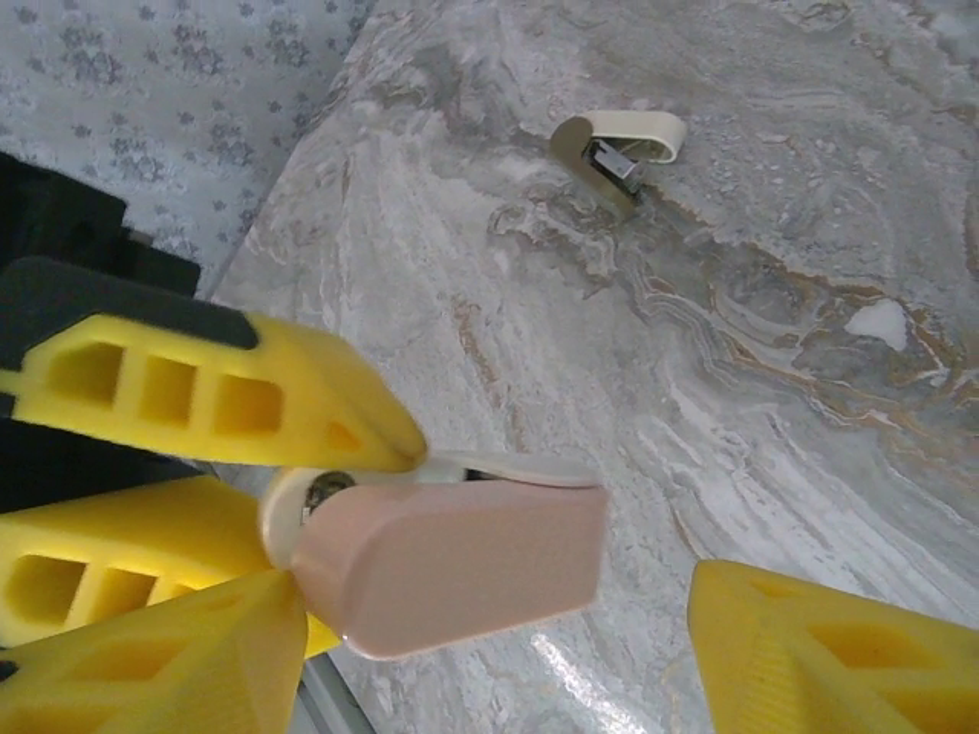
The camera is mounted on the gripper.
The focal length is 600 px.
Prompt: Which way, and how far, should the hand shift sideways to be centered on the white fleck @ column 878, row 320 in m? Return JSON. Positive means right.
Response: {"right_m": 0.149}

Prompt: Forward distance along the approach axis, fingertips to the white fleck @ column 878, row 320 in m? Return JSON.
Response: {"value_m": 0.145}

